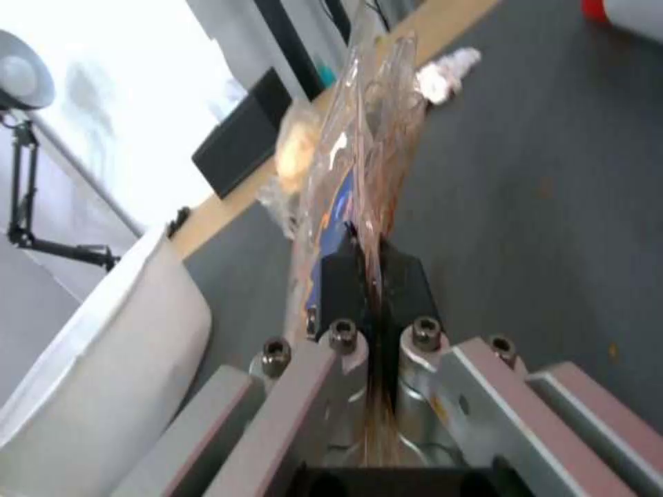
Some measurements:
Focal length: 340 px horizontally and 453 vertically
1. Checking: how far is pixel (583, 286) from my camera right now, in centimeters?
14.9 cm
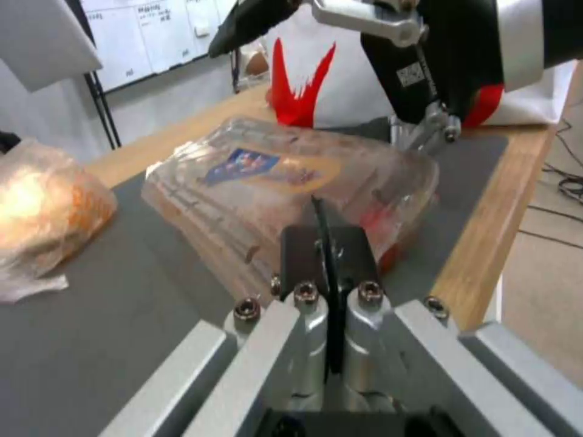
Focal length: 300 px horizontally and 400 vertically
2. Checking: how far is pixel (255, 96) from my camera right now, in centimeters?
66.2 cm
